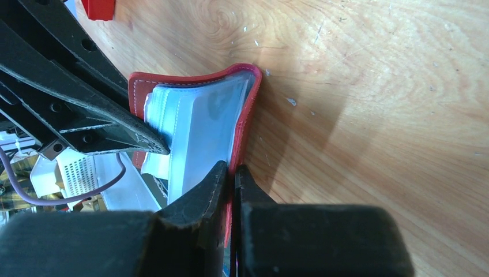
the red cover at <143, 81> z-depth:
13.9 cm.
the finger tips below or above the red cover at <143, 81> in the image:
Below.
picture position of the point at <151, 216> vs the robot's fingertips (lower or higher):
Lower.
